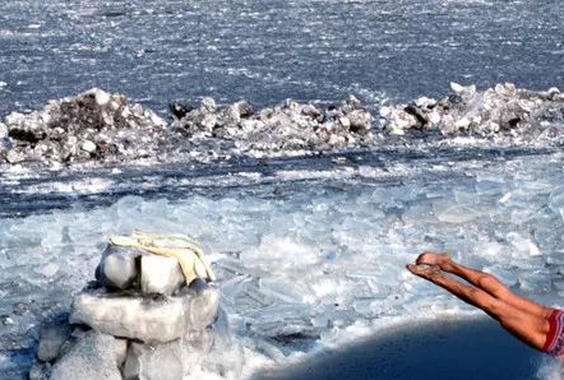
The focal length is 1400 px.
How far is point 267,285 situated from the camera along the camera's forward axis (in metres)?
9.64

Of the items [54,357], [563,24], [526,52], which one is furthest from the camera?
[563,24]

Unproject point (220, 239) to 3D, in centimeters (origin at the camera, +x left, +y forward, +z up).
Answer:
(46, 1039, -37)

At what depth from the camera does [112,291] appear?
7.75 meters

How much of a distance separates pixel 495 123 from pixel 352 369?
885 centimetres

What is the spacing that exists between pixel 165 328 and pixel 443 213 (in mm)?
4251

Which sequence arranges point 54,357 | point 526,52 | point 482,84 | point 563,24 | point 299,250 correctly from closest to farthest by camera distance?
point 54,357 → point 299,250 → point 482,84 → point 526,52 → point 563,24

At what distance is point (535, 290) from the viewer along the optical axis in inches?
385

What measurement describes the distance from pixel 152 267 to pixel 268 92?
1271 cm

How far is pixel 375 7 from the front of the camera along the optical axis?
3335 centimetres

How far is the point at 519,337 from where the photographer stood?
762 cm

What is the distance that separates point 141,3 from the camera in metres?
35.5

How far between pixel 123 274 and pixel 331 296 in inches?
91.5

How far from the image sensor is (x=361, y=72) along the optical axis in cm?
2216

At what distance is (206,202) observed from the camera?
1178cm

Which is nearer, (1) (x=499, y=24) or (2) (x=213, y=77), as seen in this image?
(2) (x=213, y=77)

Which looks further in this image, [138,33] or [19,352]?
[138,33]

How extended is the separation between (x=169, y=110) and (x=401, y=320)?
9869 mm

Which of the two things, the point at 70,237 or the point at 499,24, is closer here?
the point at 70,237

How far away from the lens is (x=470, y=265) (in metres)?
10.3

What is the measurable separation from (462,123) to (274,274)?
7364 mm

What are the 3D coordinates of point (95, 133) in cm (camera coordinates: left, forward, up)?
(213, 1603, 65)

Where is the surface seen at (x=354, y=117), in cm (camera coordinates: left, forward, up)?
(-85, 1656, 85)
